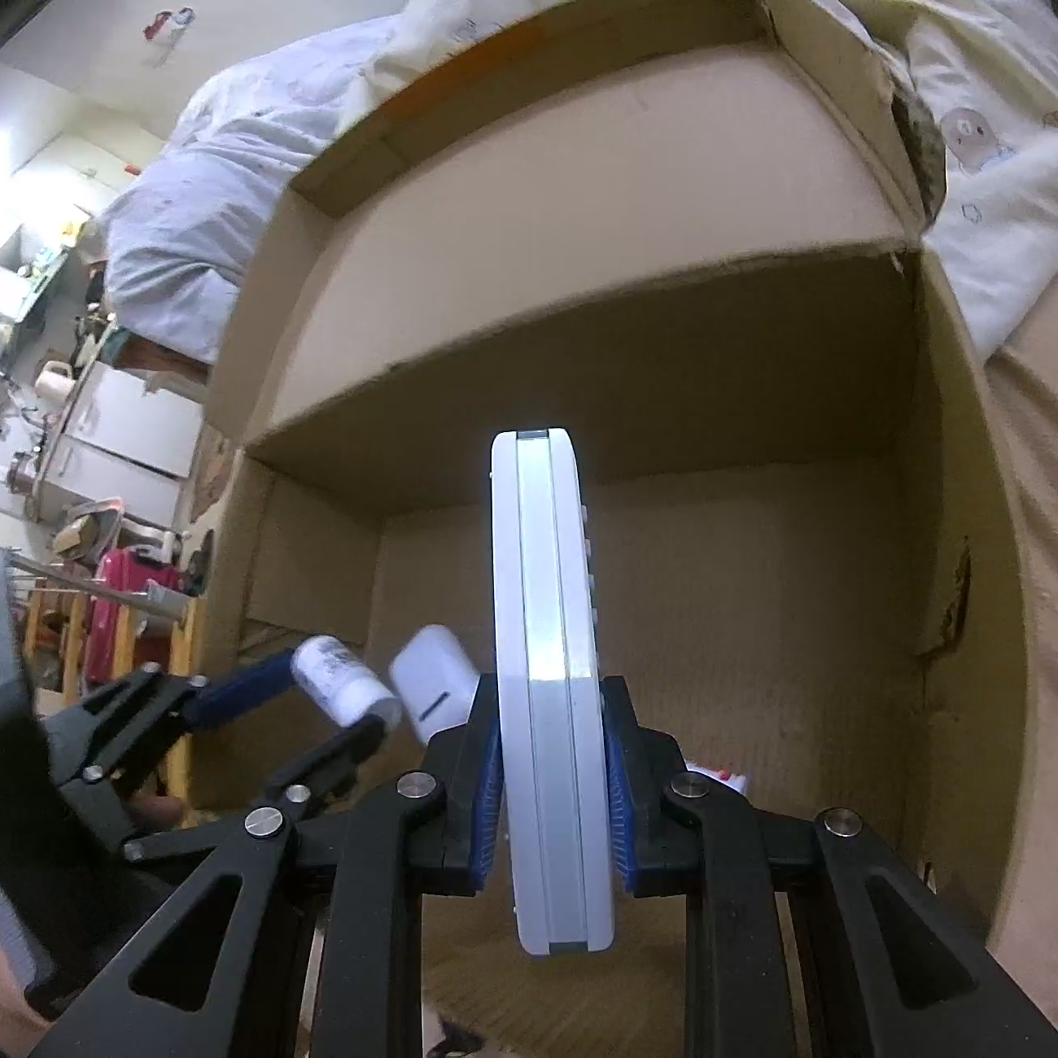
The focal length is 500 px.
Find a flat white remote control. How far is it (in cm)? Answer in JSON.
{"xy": [550, 692], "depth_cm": 9.7}
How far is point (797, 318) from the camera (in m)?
0.104
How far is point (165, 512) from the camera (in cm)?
194.2
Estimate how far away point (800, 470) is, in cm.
17.3
